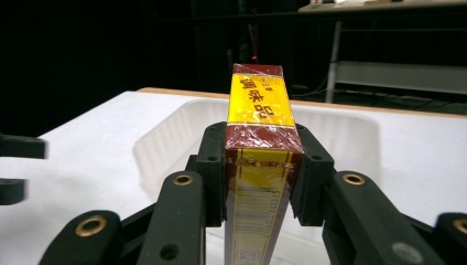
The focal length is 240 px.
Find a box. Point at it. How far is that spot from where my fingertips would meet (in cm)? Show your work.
Where the fingertips would meet: pixel (251, 146), depth ≈ 11.2 cm
Box: pixel (263, 145), depth ≈ 7.7 cm
Ahead = object depth - fingertip depth = 7.7 - 11.2 = -3.5 cm
Right of the fingertips ≈ 0.1 cm
Down from the fingertips ≈ -0.2 cm
Straight-line distance = √(ahead² + right² + down²) = √((-3.5)² + 0.1² + (-0.2)²) = 3.5 cm
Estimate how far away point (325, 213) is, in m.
0.074
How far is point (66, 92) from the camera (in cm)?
103.7
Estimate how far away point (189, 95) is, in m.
0.600
